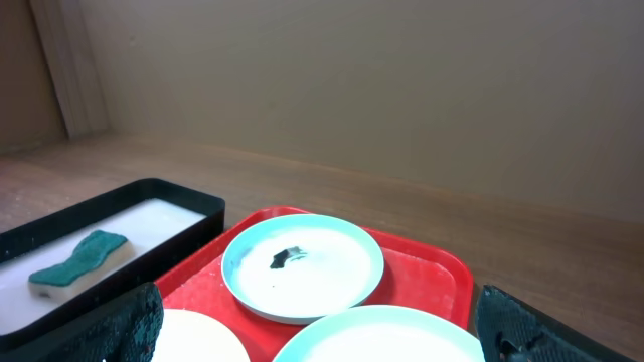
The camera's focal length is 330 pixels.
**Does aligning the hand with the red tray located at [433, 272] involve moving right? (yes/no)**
Yes.

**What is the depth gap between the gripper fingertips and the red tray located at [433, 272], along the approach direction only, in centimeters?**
Roughly 23.6 centimeters ahead of the tips.

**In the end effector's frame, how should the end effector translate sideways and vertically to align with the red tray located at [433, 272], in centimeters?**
Go 13.4 centimeters to the right and 19.0 centimeters down.

